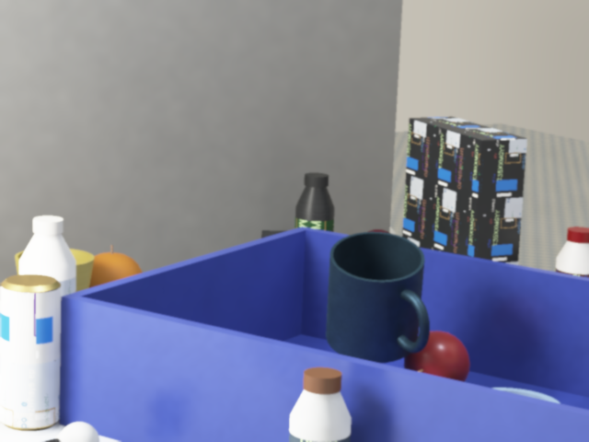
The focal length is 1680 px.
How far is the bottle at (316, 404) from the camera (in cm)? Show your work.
True size ~ 3.8 cm
Opposite edges: (295, 404), (344, 404)
Size in the image = 344 - 295 = 49 px
Distance = focal length * true size / size in the image = 1680 * 3.8 / 49 = 130.3 cm
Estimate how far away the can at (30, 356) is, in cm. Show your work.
True size ~ 14.0 cm
Opposite edges: (30, 273), (30, 431)
Size in the image = 431 - 273 = 158 px
Distance = focal length * true size / size in the image = 1680 * 14.0 / 158 = 148.9 cm
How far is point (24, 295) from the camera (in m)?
1.473
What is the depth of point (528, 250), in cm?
536.4
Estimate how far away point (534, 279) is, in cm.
167.5
